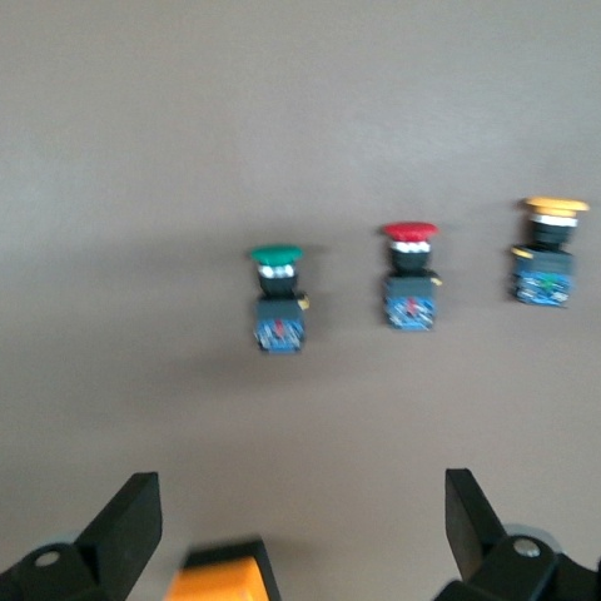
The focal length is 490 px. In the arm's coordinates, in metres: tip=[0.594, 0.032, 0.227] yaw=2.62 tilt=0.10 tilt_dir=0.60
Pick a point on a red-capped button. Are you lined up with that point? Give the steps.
Red-capped button: at (402, 231)
Spot straight below the gripper: (330, 320)
Offset right in the picture ≈ 0.054 m
Offset up in the picture ≈ 0.071 m
Picture right, in the arm's axes = (cos(yaw), sin(yaw)) = (cos(2.62), sin(2.62)) = (-0.867, 0.498)
Picture up, in the arm's axes = (-sin(yaw), cos(yaw)) = (-0.498, -0.867)
Move = offset right × picture right + offset up × picture up = 0.054 × (-0.867, 0.498) + 0.071 × (-0.498, -0.867) = (-0.082, -0.035) m
New position = tip + move = (0.594, 0.032) + (-0.082, -0.035) = (0.512, -0.003) m
Distance to move = √((-0.082)² + (-0.035)²) = 0.089 m
Lined up (within 0.02 m)? 0.089 ≥ 0.02, so no
